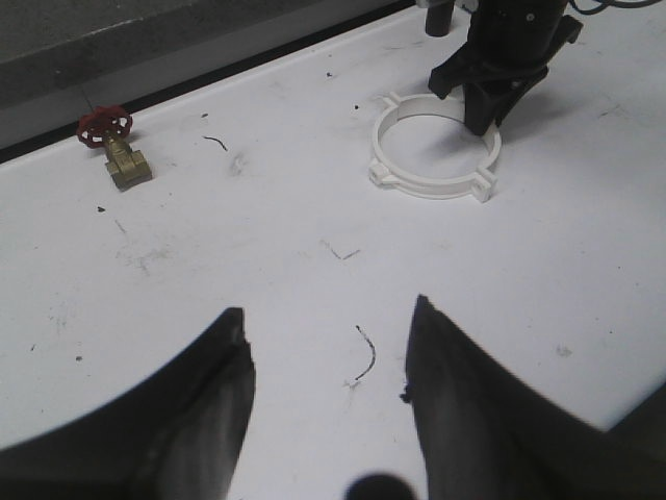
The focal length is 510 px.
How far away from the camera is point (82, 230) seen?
444 mm

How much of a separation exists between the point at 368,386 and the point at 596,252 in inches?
8.67

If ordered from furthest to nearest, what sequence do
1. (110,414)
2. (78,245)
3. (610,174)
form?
(610,174)
(78,245)
(110,414)

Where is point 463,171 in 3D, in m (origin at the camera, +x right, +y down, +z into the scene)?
(0.122, -0.052, 0.479)

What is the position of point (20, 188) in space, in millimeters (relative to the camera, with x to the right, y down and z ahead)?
(-290, -36, 476)

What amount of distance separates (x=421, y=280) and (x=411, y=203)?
81mm

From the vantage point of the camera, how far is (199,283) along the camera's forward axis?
0.409 meters

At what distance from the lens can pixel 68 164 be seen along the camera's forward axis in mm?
494

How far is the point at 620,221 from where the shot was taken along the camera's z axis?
0.439 m

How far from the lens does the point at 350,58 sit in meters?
0.593

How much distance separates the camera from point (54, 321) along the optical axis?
0.391 meters

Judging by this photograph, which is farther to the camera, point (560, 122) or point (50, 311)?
point (560, 122)

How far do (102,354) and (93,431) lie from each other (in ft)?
1.113

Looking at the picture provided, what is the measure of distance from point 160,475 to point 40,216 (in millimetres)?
458

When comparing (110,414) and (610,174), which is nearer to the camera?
(110,414)

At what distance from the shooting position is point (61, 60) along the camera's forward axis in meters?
0.464

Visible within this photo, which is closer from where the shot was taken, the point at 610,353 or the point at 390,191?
the point at 610,353

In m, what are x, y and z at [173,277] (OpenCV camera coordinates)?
(-0.130, 0.041, 0.413)

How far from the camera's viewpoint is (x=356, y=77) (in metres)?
0.571

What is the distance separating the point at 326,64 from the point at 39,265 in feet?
1.181

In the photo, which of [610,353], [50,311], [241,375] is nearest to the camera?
[241,375]

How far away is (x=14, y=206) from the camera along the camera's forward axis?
0.462 m

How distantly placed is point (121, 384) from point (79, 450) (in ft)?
1.076
